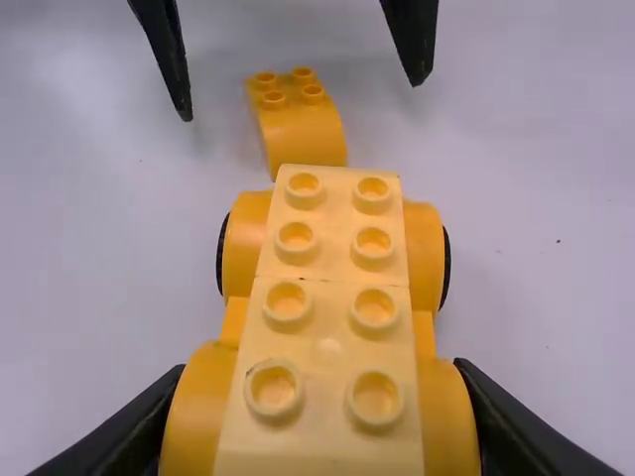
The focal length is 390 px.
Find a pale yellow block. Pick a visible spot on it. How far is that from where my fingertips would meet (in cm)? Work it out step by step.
Where the fingertips would meet: at (321, 385), depth ~ 9.5 cm
Pale yellow block: at (335, 218), depth ~ 8.7 cm
Ahead = object depth - fingertip depth = 8.7 - 9.5 = -0.8 cm
Right of the fingertips ~ 0.3 cm
Down from the fingertips ~ -4.0 cm
Distance = sqrt(ahead**2 + right**2 + down**2) = sqrt((-0.8)**2 + 0.3**2 + (-4.0)**2) = 4.1 cm
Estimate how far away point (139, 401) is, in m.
0.073
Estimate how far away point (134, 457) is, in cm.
6.4
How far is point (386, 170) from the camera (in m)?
0.157
